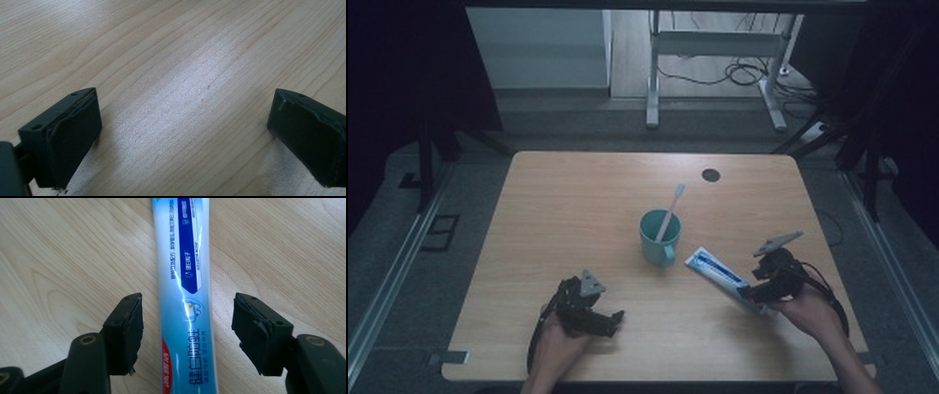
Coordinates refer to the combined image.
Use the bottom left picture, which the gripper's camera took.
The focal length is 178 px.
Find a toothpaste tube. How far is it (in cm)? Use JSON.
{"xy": [184, 299], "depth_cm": 12.0}
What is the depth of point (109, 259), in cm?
16.7
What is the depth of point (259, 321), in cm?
7.6
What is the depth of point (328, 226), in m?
0.16
